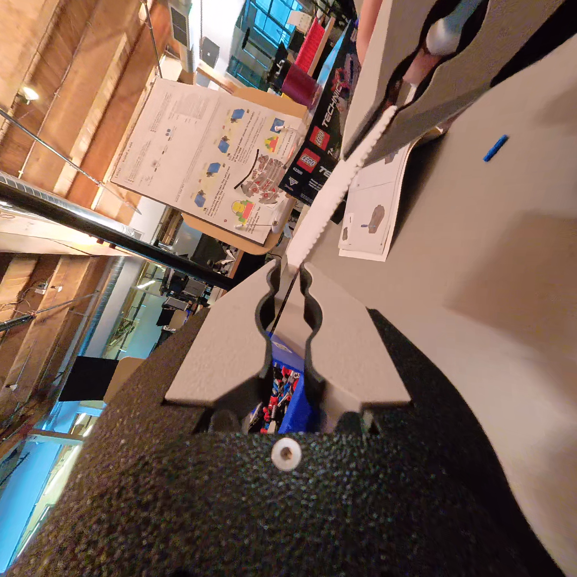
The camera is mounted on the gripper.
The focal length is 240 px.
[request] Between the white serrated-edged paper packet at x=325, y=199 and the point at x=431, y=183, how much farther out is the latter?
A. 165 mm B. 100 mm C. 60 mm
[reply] A
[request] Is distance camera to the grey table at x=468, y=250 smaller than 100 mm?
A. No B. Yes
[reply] A
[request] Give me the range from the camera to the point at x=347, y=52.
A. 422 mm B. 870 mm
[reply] A
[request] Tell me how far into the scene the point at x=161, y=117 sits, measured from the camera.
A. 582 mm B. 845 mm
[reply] A
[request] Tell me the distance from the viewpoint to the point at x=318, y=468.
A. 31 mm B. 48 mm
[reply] B
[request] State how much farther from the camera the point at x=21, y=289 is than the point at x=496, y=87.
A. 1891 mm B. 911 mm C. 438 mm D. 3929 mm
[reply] D
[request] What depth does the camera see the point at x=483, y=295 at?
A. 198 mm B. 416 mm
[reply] A
